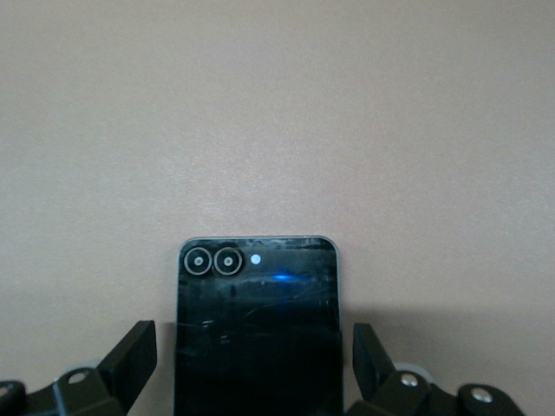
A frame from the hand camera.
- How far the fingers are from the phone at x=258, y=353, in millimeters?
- 16 mm
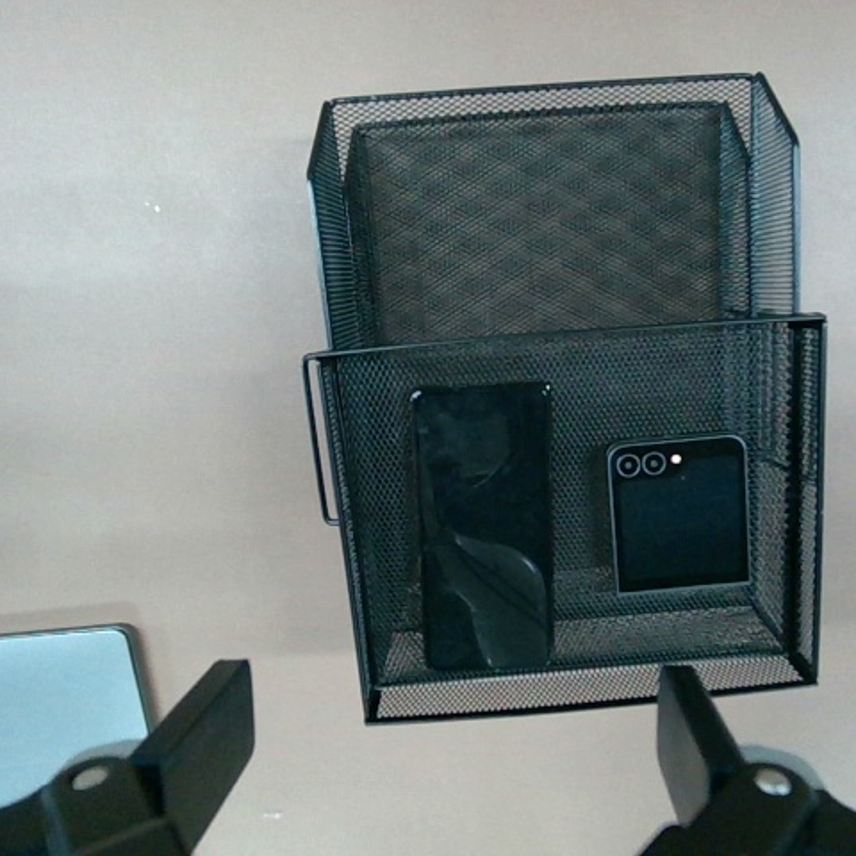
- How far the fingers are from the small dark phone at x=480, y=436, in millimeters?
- 194 mm
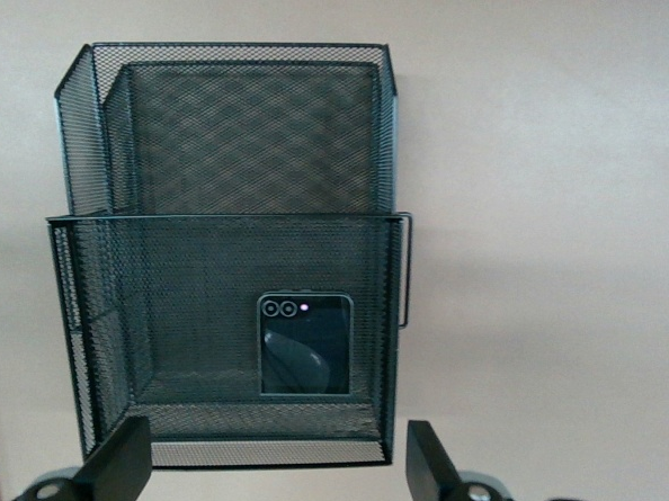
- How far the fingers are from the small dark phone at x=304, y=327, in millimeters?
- 165 mm
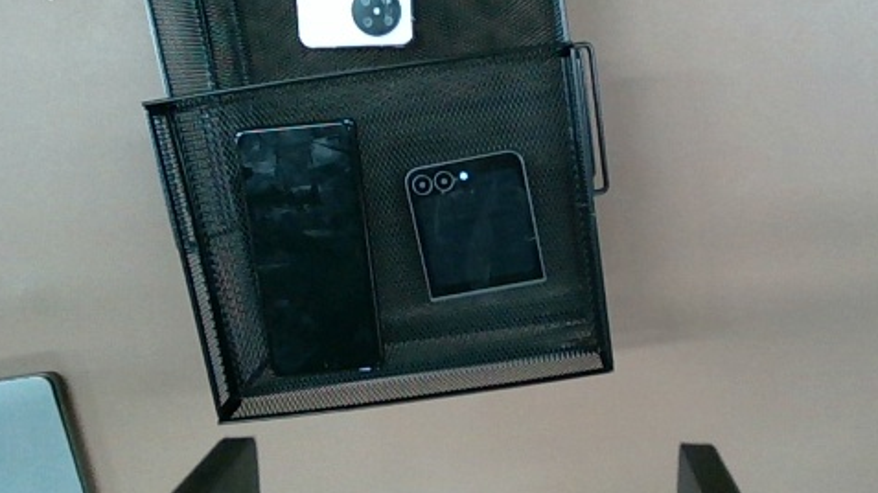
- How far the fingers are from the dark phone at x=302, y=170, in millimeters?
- 293 mm
